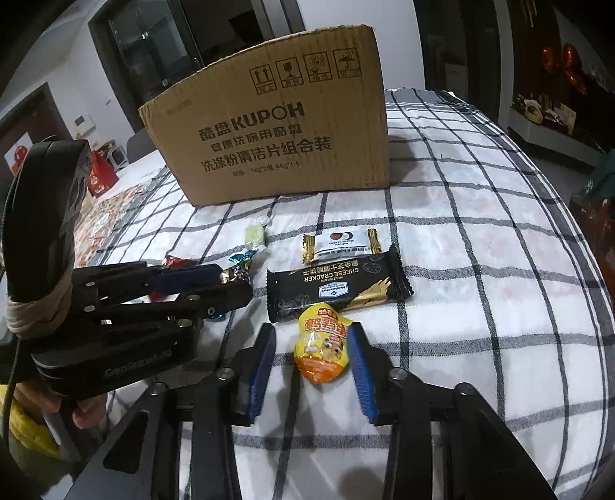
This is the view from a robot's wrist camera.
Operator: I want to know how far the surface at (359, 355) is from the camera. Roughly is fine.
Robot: Roughly 9 centimetres from the viewpoint.
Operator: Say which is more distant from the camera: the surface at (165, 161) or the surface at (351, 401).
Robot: The surface at (165, 161) lies farther out.
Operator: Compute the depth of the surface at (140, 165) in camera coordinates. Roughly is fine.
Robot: Around 63 centimetres.
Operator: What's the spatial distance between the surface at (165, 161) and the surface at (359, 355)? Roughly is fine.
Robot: ~26 centimetres
